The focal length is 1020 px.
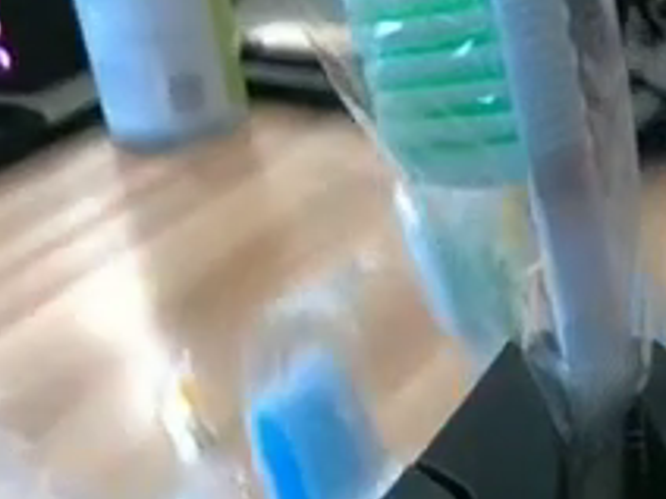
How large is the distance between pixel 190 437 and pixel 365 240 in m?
0.188

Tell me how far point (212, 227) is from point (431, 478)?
58.2 cm

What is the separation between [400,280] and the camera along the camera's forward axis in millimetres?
559

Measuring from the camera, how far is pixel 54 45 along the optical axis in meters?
3.943

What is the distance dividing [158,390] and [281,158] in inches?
10.88

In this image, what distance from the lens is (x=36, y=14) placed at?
3865mm

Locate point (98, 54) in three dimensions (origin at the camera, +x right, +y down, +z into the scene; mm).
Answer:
(-165, -141, 763)

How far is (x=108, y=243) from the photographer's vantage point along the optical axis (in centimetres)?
64.9

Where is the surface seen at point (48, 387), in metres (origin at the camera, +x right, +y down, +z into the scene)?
(-0.133, 0.066, 0.513)

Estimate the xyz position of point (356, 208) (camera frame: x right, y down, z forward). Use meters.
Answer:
(0.017, -0.026, 0.645)

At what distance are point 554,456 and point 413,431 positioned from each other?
0.370m

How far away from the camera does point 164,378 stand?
19.95 inches

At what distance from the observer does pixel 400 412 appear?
455 millimetres

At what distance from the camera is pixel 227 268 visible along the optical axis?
59.8 cm

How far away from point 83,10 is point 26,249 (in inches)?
7.76

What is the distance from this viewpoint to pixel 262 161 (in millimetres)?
734

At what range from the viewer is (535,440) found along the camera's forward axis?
0.078 metres

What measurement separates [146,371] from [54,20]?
3640 mm
